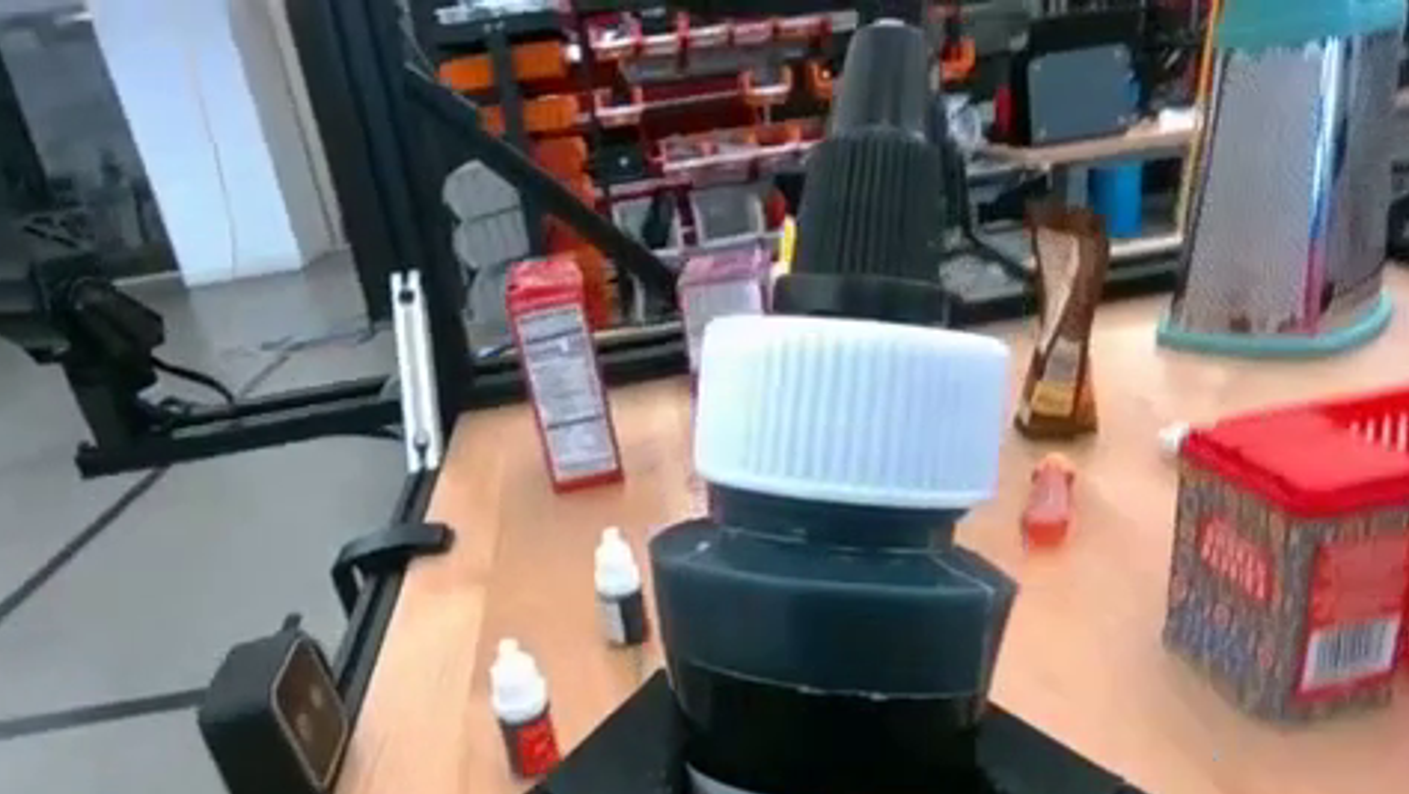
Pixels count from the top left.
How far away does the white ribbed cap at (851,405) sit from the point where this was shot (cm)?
It's about 7.4 centimetres away.

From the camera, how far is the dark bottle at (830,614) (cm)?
It's about 7.3 centimetres away.

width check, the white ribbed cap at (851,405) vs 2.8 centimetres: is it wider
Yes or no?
No.

